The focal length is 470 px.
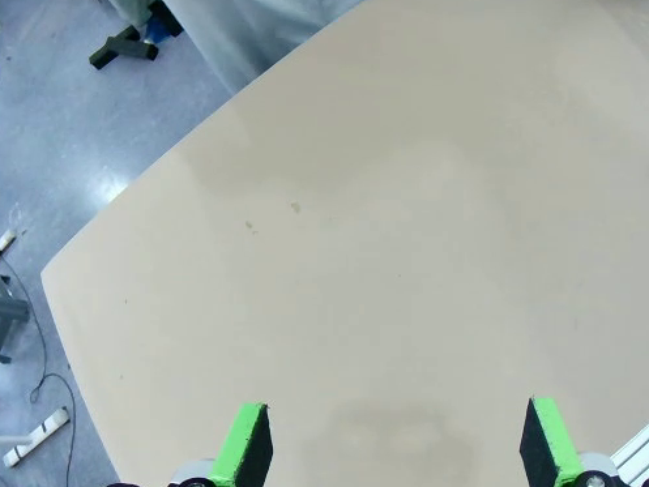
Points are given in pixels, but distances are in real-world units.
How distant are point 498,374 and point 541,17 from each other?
0.415 m

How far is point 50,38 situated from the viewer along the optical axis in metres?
2.308

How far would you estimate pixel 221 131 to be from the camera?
57.3 cm

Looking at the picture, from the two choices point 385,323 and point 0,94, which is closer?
point 385,323

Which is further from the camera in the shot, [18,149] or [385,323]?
[18,149]

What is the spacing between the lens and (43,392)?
1660 millimetres

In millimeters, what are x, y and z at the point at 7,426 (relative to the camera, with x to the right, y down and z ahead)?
(-1446, 825, 1689)

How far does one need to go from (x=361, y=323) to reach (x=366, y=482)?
6.29 inches

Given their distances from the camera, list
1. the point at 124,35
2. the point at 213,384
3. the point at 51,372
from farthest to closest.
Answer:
the point at 124,35, the point at 51,372, the point at 213,384

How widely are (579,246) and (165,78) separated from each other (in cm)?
186.2

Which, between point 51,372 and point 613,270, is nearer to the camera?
point 613,270

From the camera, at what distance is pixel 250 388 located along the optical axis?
47.8 cm

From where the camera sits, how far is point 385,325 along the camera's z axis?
1.486ft

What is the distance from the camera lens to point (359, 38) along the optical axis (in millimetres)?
549

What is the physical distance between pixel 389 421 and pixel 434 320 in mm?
106

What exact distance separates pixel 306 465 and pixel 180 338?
20.2 centimetres

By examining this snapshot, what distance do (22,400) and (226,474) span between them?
2.146 meters

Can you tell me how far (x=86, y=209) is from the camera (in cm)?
181.0

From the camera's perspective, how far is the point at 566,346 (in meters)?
0.395

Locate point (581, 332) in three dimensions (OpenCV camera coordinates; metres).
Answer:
(0.243, 0.082, 0.393)

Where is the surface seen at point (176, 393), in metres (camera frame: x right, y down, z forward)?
(-0.169, 0.171, 0.502)

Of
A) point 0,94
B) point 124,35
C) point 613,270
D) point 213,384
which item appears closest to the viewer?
point 613,270

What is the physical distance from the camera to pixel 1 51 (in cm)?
250.3
